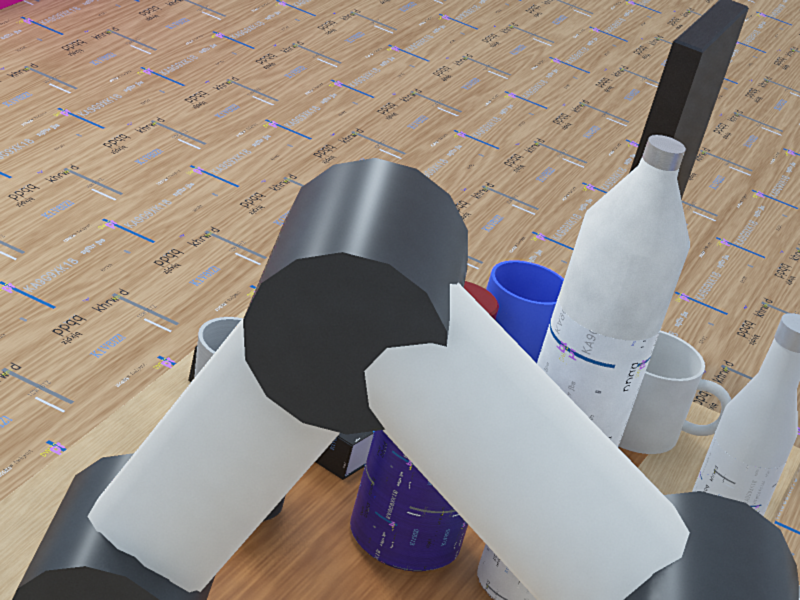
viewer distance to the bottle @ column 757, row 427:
1.4m.
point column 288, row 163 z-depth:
3.6m.
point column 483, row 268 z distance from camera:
3.4m.
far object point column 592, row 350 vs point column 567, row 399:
Point column 592, row 350.
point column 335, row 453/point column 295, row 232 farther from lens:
Point column 335, row 453.
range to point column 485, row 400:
0.9m.
